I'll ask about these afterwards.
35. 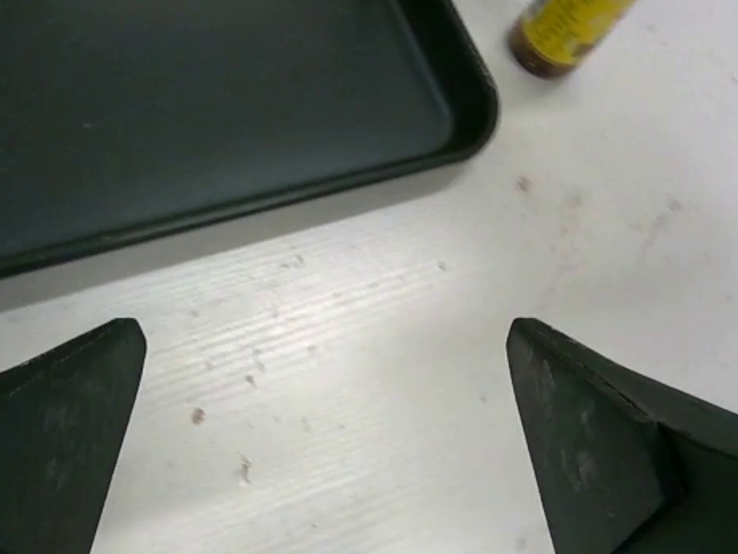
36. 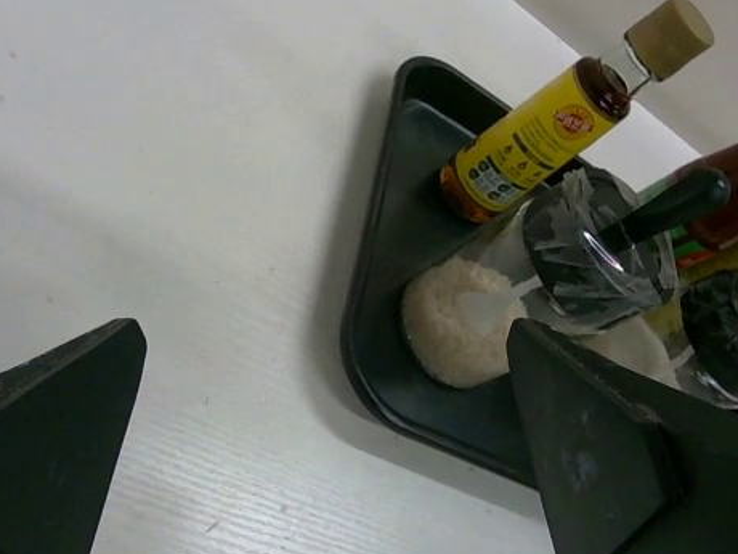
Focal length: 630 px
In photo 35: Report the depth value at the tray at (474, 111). Approx. 320mm.
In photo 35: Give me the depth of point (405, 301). Approx. 287mm.
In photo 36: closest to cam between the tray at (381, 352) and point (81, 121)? Point (81, 121).
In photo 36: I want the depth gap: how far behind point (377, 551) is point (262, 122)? Approx. 61mm.
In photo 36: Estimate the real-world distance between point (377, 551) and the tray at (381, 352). Approx. 86mm.
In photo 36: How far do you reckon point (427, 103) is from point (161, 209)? Approx. 203mm.
